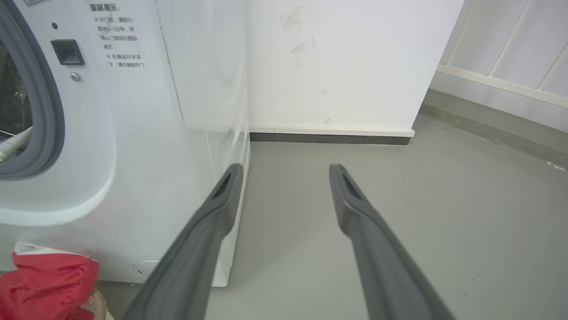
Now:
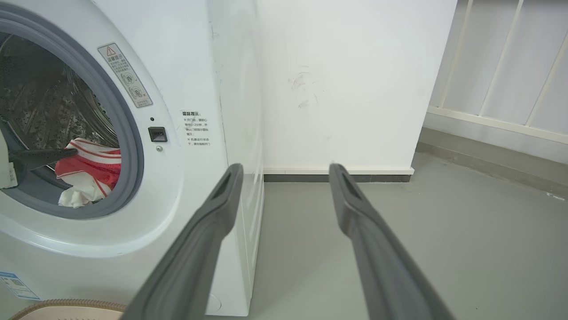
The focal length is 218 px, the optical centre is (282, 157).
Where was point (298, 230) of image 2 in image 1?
[286, 194]
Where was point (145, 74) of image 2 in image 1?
out of view
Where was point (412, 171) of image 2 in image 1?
[412, 133]
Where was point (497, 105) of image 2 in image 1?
[510, 65]
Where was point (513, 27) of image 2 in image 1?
out of view
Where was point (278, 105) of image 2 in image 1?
[267, 48]
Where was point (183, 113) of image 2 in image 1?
[91, 6]
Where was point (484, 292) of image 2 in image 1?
[481, 263]
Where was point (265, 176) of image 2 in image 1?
[251, 134]
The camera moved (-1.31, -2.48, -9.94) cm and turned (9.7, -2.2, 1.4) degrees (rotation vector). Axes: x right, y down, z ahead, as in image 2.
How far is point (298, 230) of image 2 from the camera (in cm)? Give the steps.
Match in image 1: (286, 194)
Lens distortion: small
Corrected for the turn = (286, 194) rotated by (-9.7, 2.2, -1.4) degrees = (296, 233)
Shift in y = 233 − 230 = 3 px, too small to triangulate
Depth ≈ 78.1 cm
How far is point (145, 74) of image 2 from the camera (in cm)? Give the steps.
Match in image 1: out of view, so can't triangulate
Depth ≈ 26.9 cm
